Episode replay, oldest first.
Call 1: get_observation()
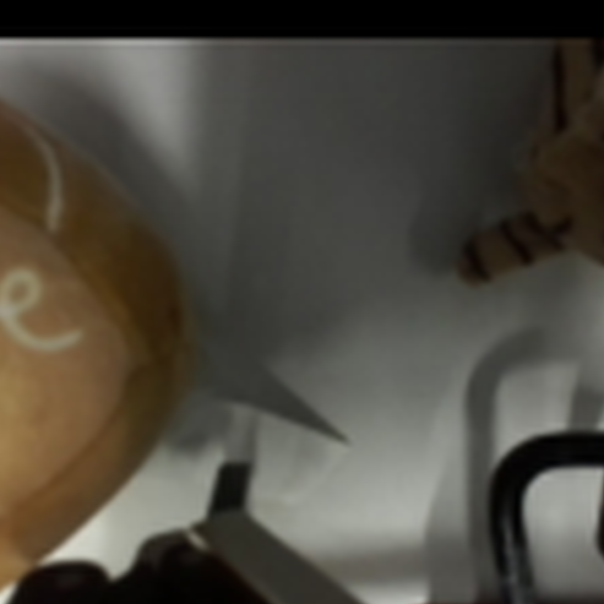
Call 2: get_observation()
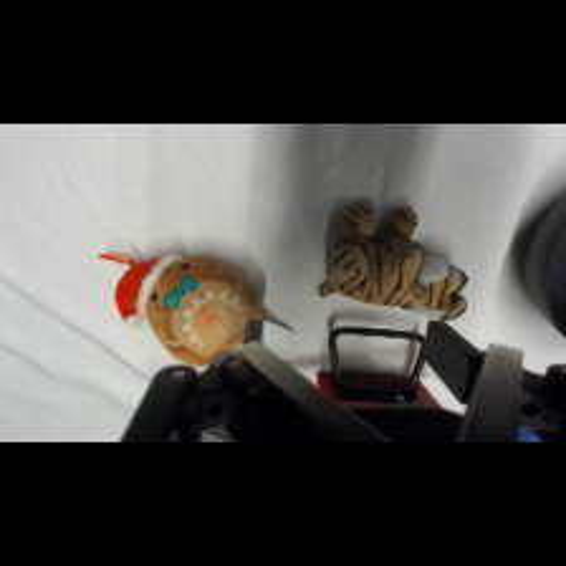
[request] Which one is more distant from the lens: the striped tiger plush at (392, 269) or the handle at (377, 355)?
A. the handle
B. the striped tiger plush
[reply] A
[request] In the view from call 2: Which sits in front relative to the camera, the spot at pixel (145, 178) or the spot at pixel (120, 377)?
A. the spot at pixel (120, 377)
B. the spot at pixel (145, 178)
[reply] B
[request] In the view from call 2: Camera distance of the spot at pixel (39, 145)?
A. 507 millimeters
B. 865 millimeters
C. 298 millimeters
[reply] C
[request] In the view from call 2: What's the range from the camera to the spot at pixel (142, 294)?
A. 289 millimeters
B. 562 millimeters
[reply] A
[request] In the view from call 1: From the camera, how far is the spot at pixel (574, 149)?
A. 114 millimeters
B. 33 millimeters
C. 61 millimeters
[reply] A
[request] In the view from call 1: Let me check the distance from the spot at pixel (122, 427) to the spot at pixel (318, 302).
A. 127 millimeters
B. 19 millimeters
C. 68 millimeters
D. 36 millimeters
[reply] C
